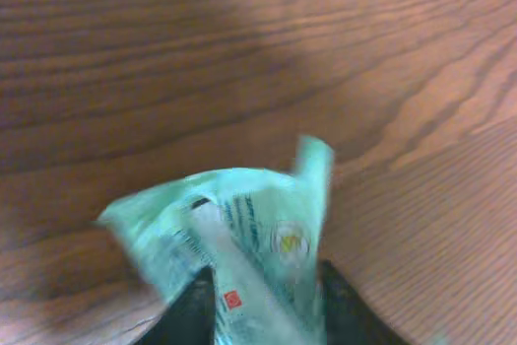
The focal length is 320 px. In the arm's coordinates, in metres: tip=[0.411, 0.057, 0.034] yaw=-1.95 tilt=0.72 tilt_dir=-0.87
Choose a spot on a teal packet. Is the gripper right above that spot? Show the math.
Teal packet: at (231, 220)
Where the gripper would land: (227, 279)
Gap right in the image ≈ 0.002 m
Gap up in the image ≈ 0.023 m
Image right, in the arm's axes = (cos(yaw), sin(yaw)) = (cos(-1.95), sin(-1.95)) = (-0.370, -0.929)
Image up, in the arm's axes = (-sin(yaw), cos(yaw)) = (0.929, -0.370)
Move = gap right * image right + gap up * image up = 0.002 * (-0.370, -0.929) + 0.023 * (0.929, -0.370) = (0.021, -0.010) m
Goal = tip + move = (0.411, 0.057) + (0.021, -0.010) = (0.432, 0.047) m
Length of the move = sqrt(0.021^2 + (-0.010)^2) = 0.023 m
Lined up (within 0.02 m)? 0.023 >= 0.02, so no
